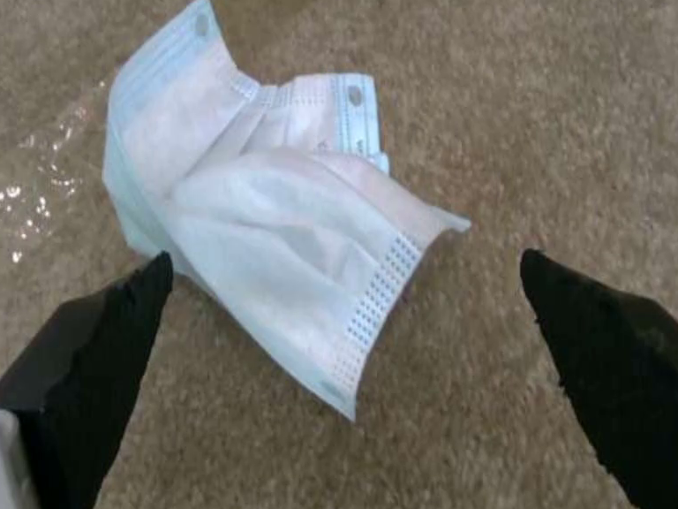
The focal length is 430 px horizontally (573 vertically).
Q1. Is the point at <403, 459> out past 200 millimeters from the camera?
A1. no

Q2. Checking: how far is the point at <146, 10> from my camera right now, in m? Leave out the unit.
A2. 0.22

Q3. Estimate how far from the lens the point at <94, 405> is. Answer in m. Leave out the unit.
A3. 0.08

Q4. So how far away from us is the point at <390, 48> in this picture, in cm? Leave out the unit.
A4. 21

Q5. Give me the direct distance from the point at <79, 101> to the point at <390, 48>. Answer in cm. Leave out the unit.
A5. 15

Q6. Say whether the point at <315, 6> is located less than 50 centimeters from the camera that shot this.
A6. yes

